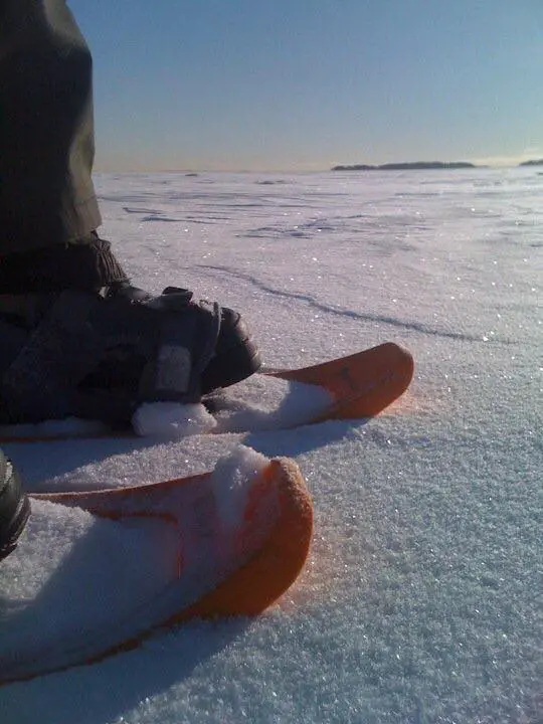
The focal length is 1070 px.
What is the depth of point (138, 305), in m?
1.180
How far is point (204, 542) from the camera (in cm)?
88.2
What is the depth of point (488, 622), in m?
0.823
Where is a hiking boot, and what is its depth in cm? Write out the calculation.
Location: (226, 344)
Edges: (120, 284), (254, 372)
Apparent size = √((254 - 120)² + (372 - 284)²) = 160 px
True size ≈ 18.0 cm
Depth = focal length × true size / apparent size = 1070 × 18.0 / 160 = 120.4 cm
